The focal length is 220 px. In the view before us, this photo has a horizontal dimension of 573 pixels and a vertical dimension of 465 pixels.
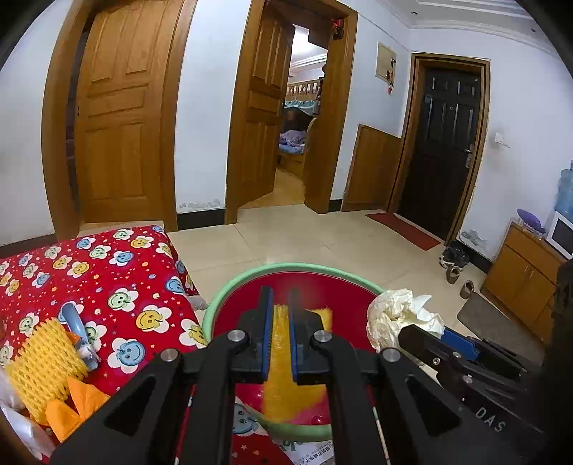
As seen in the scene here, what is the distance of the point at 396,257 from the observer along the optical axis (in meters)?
1.485

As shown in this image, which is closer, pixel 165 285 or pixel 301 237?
pixel 165 285

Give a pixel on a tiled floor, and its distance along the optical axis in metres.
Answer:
[304, 233], 1.651 metres

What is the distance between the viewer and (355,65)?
141.7 centimetres

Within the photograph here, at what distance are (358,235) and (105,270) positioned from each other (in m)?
1.749

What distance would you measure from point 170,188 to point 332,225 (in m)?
1.297

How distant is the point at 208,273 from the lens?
109.7 cm

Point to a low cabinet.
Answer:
(523, 272)

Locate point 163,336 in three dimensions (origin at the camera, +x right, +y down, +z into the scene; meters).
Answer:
(-0.107, 0.089, 0.161)

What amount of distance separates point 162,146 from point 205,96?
0.404m

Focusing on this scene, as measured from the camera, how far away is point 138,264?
242 millimetres

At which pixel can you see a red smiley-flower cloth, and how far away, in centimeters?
(125,272), 22.5 centimeters

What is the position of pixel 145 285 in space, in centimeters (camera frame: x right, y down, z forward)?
(-15.8, 5.6, 21.2)

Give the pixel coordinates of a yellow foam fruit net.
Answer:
(283, 376)

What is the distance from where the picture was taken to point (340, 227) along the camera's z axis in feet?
5.987

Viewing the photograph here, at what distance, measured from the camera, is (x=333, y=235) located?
1.673m

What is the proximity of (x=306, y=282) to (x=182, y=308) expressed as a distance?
18.9cm

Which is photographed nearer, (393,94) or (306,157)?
(393,94)

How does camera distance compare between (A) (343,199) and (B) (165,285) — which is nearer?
(B) (165,285)

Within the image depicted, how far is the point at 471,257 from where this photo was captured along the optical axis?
1.536 m

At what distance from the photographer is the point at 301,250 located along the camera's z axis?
4.662ft
